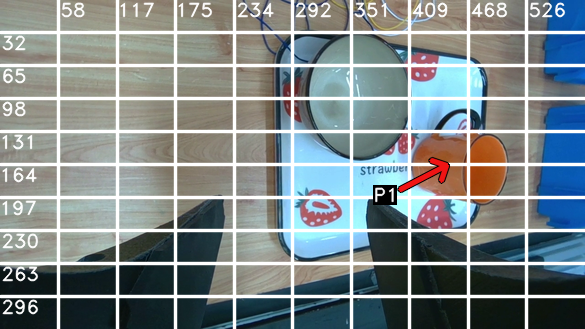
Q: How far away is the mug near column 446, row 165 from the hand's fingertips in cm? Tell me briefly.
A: approx 29.6 cm
